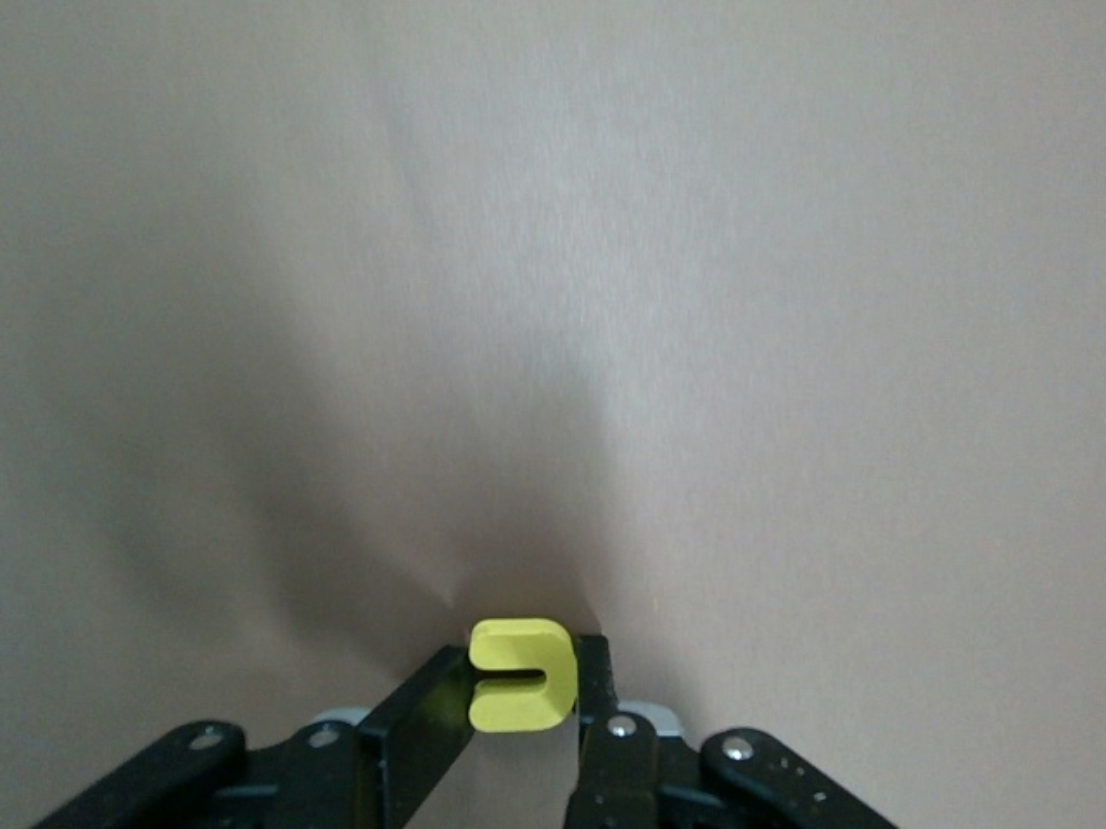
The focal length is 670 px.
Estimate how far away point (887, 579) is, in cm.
16.0
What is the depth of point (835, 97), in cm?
15.6
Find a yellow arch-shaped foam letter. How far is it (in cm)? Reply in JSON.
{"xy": [508, 703], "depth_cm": 14.2}
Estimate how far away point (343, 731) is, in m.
0.11
